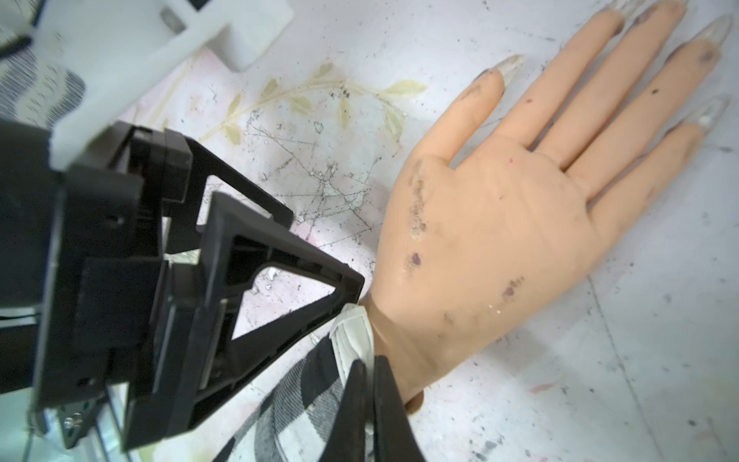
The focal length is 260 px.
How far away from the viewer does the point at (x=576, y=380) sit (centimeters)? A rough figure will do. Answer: Roughly 12 cm.
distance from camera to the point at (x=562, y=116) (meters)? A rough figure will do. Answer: Roughly 0.12 m.
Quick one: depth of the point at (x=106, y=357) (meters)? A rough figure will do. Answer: Roughly 0.07 m.
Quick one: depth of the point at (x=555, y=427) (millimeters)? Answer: Roughly 118 mm.
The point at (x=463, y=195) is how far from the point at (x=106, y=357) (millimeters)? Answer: Roughly 129 mm.
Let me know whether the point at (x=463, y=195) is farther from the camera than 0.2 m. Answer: No.
